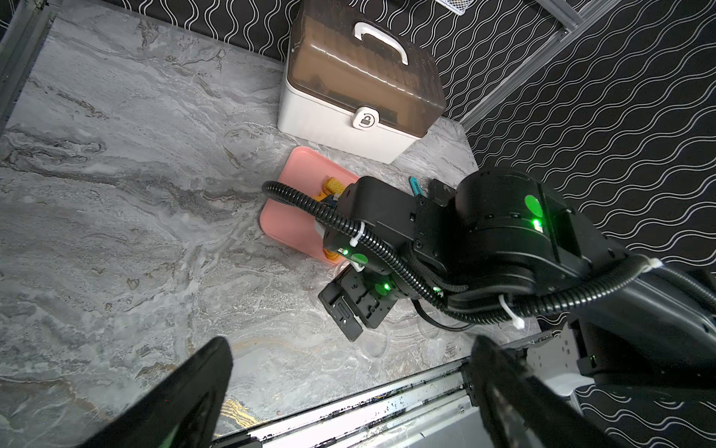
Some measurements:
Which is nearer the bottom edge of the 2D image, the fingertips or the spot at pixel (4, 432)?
The spot at pixel (4, 432) is closer to the bottom edge than the fingertips.
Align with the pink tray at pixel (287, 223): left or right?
The answer is left.
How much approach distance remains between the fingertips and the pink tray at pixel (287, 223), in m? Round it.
0.36m more.
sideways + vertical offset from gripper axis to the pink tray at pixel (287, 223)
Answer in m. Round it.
It's 0.12m to the left and 0.15m down in the gripper's frame.
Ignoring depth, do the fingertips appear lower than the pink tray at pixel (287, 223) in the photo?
Yes.
